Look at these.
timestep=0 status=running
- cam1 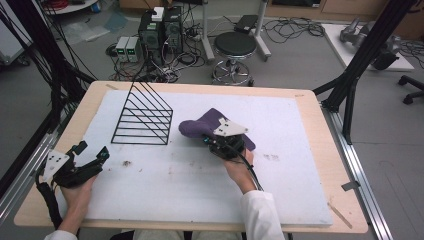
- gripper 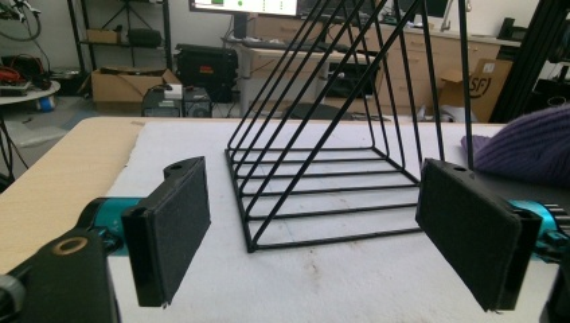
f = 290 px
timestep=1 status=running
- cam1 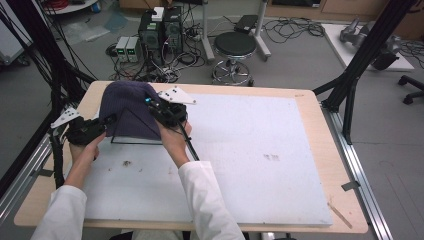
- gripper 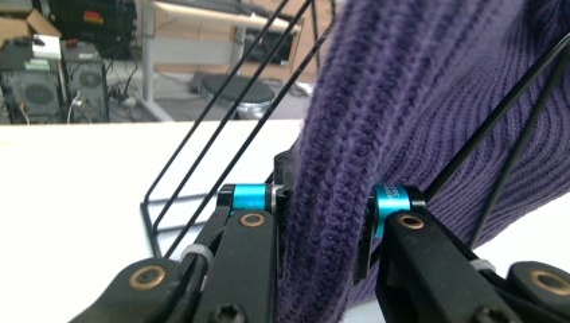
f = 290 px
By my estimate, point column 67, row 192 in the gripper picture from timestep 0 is 0.26m from the camera.
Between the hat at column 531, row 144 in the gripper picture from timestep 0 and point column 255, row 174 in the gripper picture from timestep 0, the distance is 0.28m.
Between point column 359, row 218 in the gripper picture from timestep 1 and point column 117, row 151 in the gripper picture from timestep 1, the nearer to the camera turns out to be point column 359, row 218 in the gripper picture from timestep 1.
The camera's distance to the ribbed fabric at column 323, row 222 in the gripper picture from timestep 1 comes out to 0.08m.
